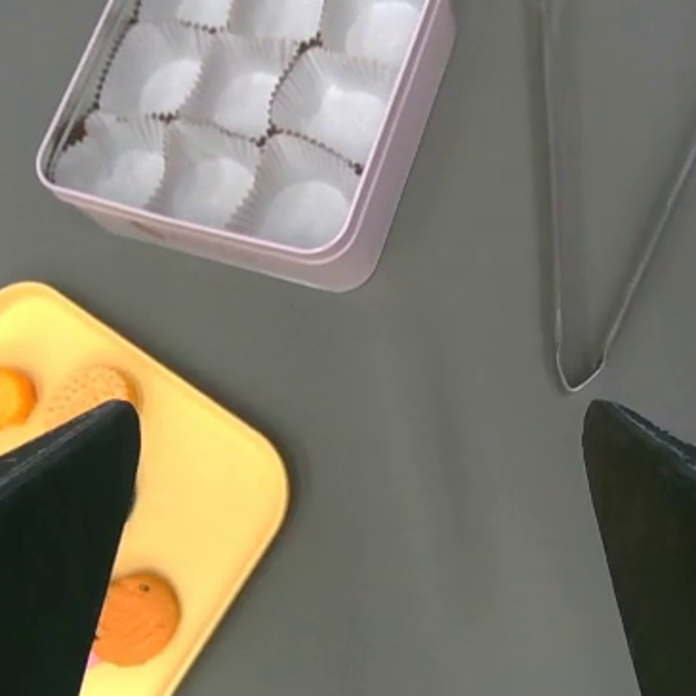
[request] Is the brown cookie at 138,622 inside a full-height crop that spans from the image's right edge to the gripper?
[reply] No.
[request] Sweeping right in the camera image, does the gripper travel away from or toward the round tan cookie at 92,386?
[reply] Away from.
